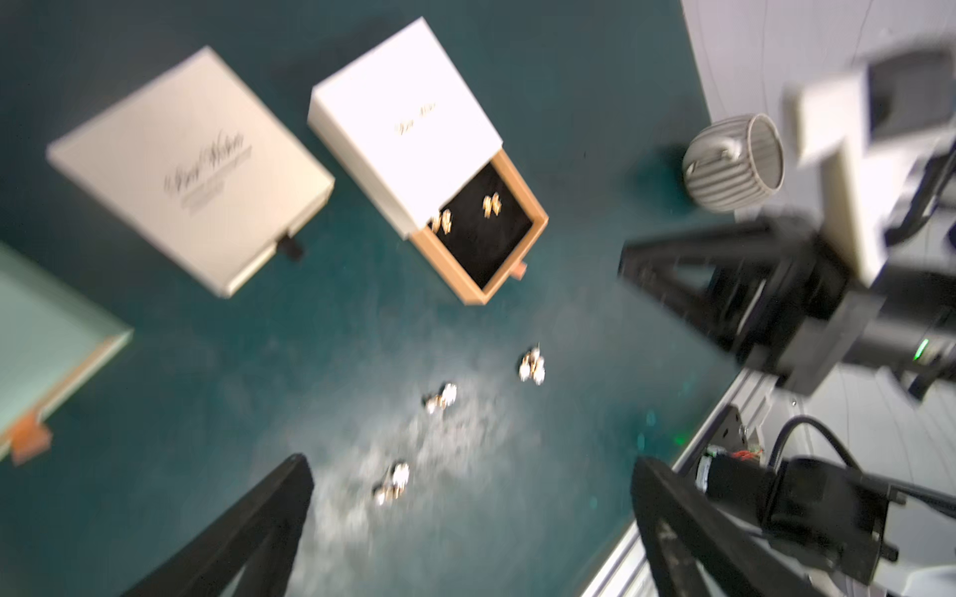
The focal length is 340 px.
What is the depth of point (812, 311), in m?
0.166
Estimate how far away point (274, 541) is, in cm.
8.2
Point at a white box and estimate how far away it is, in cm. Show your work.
Pixel: (187, 158)
Endpoints: (133, 227), (262, 103)
Size in the image = sqrt((262 - 133)^2 + (227 - 103)^2) = 179 px
Real size: about 7.8 cm
Distance = focal length * real size / size in the image = 340 * 7.8 / 179 = 14.8 cm
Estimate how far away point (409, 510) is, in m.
0.236
